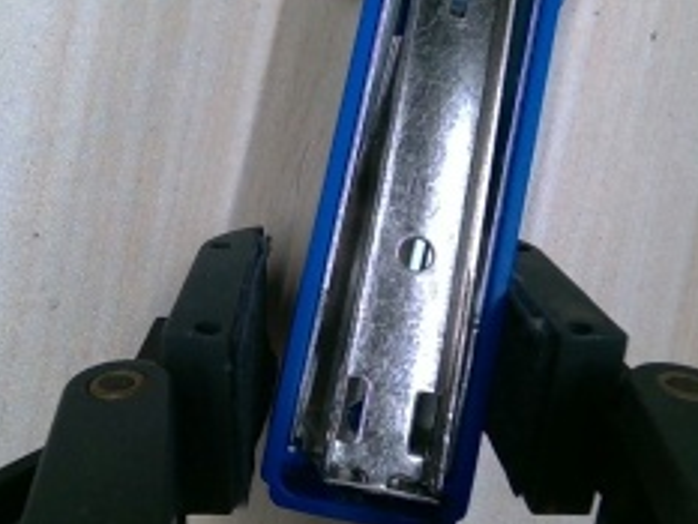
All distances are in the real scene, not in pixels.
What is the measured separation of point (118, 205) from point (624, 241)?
9.0 centimetres

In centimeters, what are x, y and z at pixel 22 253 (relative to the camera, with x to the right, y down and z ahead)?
(-5.5, -0.2, 10.7)

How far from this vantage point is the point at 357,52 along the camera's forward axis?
84 millimetres

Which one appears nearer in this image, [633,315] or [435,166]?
[435,166]

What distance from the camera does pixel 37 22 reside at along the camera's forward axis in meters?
0.110

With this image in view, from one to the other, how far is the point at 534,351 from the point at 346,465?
26 mm

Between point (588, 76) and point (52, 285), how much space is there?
0.102 m

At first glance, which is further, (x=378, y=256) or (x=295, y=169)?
(x=295, y=169)

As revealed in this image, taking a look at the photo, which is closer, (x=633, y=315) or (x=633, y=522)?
(x=633, y=522)

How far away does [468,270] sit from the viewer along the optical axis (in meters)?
0.082

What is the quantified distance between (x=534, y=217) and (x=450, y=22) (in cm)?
4.5

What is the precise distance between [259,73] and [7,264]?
0.054m

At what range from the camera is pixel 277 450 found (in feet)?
0.254

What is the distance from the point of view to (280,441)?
78 mm

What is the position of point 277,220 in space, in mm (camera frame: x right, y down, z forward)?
(-13, -7, 113)

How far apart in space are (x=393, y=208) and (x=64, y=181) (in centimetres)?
6.0

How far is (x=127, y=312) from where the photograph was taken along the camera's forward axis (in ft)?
0.355

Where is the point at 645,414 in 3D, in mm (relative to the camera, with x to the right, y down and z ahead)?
(30, 15, 66)

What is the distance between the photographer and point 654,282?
0.121m

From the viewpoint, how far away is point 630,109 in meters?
0.123

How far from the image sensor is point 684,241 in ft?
0.402
